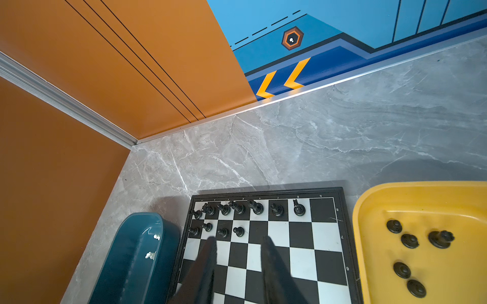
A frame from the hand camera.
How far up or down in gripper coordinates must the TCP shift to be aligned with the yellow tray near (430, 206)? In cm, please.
Down by 7.3 cm.
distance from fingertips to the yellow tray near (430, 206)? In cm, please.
27.6 cm.
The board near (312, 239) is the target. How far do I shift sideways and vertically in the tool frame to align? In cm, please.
Right by 11.4 cm / down by 14.4 cm.
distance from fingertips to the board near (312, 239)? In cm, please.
21.3 cm.
